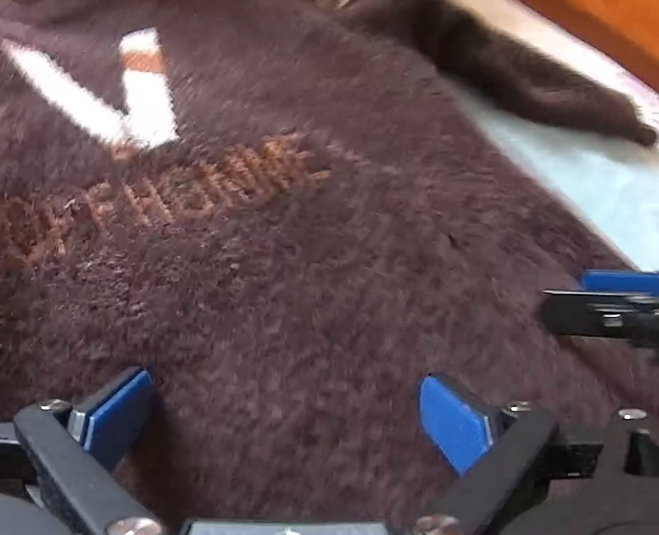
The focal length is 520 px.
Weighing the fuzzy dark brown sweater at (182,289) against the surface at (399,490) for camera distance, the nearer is the surface at (399,490).
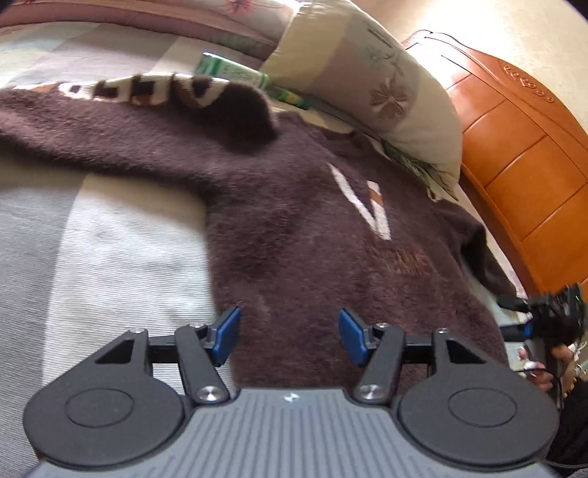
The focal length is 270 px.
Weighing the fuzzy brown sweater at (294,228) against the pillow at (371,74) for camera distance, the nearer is the fuzzy brown sweater.
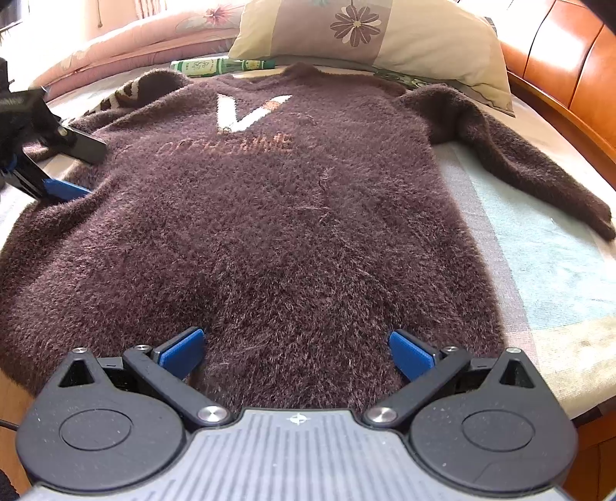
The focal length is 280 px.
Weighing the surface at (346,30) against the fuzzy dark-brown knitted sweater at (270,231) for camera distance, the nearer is the fuzzy dark-brown knitted sweater at (270,231).
